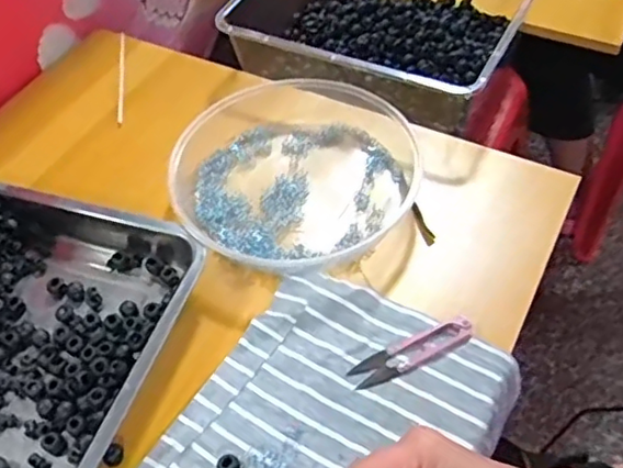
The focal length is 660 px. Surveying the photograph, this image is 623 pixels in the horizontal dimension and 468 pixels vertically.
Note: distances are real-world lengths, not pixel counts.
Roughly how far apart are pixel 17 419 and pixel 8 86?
15.67 inches

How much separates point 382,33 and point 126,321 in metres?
0.449

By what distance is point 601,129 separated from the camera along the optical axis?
1411 mm

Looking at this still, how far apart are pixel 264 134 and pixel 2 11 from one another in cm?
31.0

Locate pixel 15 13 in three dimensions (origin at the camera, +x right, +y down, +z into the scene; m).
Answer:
(-0.319, -0.238, 0.722)

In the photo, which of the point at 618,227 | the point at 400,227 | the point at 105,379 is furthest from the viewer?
the point at 618,227

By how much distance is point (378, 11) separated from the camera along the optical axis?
79.0 cm

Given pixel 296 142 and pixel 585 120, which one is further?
pixel 585 120

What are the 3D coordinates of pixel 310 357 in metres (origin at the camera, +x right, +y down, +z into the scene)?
(0.000, 0.097, 0.520)

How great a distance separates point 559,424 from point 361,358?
0.641 metres

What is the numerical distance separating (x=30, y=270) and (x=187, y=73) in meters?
0.293

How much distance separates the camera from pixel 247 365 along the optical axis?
20.43 inches

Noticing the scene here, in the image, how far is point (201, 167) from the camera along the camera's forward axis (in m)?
0.644

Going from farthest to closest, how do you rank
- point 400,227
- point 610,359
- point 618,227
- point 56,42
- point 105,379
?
point 618,227
point 610,359
point 56,42
point 400,227
point 105,379

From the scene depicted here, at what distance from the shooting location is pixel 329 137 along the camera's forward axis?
672 millimetres

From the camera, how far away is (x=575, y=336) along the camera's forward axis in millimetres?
1113

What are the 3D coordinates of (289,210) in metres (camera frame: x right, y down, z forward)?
(-0.020, -0.022, 0.606)

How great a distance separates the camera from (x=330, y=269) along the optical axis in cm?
57.2

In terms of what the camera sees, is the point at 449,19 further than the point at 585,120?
No

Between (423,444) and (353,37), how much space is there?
526mm

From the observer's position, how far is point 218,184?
0.631 metres

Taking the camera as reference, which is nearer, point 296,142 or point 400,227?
point 400,227

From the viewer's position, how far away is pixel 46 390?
1.664 feet
